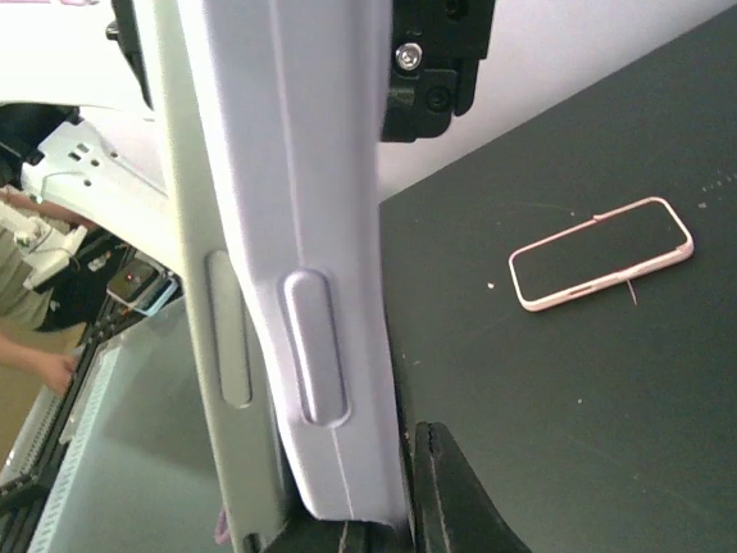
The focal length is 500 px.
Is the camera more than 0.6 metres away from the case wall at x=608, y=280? No.
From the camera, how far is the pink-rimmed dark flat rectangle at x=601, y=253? The pink-rimmed dark flat rectangle at x=601, y=253 sits about 0.448 metres away.
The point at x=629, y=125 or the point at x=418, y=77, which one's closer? The point at x=418, y=77.
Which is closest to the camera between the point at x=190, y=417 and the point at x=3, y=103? The point at x=3, y=103 is in front.
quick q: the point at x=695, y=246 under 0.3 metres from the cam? No.
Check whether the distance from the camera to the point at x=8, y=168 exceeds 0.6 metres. No.
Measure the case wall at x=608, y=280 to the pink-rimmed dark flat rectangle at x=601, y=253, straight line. It comes to 0.033 metres.
